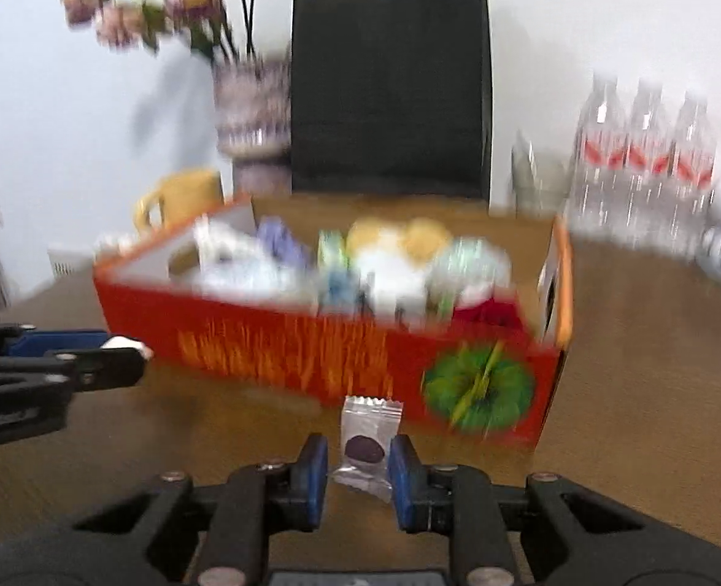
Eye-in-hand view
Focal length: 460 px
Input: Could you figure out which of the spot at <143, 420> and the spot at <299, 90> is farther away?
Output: The spot at <299, 90>
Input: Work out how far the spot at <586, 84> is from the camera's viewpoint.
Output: 51.6 cm
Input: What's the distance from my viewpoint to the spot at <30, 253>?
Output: 124.6 cm
